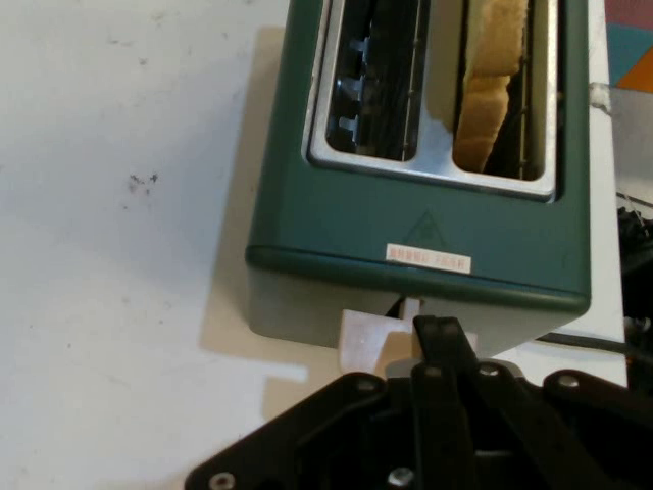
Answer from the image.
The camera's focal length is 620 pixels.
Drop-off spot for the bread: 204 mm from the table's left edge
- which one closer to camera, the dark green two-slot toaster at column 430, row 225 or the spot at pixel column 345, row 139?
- the dark green two-slot toaster at column 430, row 225
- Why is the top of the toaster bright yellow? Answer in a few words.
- It's dark green, not yellow.
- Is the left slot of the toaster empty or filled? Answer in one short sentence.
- The left slot is empty.
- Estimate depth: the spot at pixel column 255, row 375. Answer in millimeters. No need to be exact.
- around 355 mm
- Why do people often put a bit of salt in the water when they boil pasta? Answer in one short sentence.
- Salt seasons the pasta as it cooks.
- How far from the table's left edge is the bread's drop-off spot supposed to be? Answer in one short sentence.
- The bread's drop-off spot should be 204 mm from the table's left edge.
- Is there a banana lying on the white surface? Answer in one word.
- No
